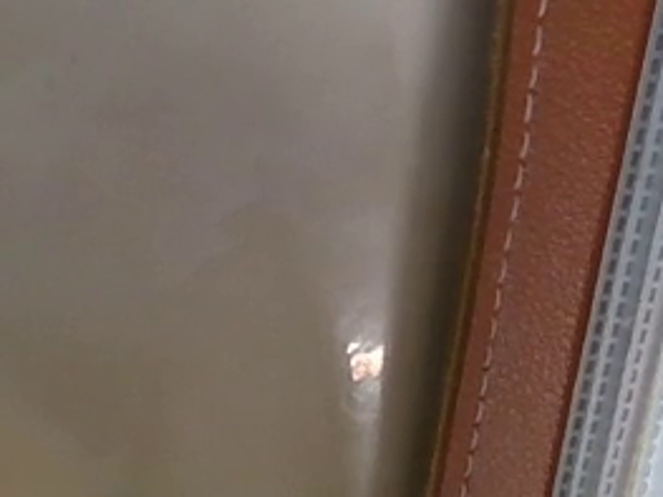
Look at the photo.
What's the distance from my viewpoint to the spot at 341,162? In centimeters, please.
Estimated at 8.8 centimeters.
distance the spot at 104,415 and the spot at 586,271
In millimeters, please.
The distance is about 47 millimeters.
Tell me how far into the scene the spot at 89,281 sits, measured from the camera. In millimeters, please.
Estimated at 81 millimeters.
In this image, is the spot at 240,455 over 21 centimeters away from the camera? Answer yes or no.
No.
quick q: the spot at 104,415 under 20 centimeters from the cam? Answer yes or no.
Yes.
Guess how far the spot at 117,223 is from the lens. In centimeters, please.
The spot at 117,223 sits about 8.1 centimeters away.
